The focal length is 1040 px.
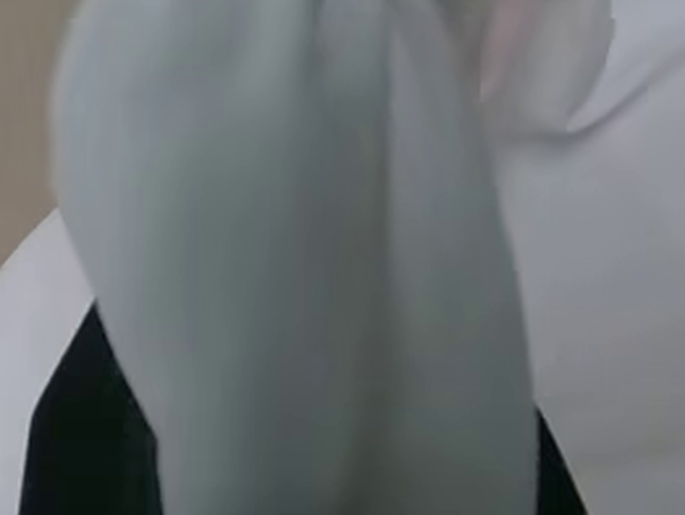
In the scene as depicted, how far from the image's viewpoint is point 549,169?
221mm

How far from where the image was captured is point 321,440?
78 millimetres

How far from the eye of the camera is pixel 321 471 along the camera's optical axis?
77 millimetres

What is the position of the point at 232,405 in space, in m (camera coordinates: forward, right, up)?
(0.076, -0.008, -0.011)

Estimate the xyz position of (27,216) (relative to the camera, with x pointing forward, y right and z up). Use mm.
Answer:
(249, -78, 10)

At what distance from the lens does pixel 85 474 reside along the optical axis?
7.4 cm

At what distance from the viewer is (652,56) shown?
0.737 ft

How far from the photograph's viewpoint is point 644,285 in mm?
210

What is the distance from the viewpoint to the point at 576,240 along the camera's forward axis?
0.216 meters

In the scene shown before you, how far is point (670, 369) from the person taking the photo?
8.05 inches

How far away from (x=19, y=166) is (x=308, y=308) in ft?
0.643

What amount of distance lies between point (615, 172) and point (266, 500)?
159mm

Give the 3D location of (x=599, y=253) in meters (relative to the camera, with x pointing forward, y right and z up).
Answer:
(0.214, 0.049, 0.001)

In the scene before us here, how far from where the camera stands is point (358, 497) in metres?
0.078
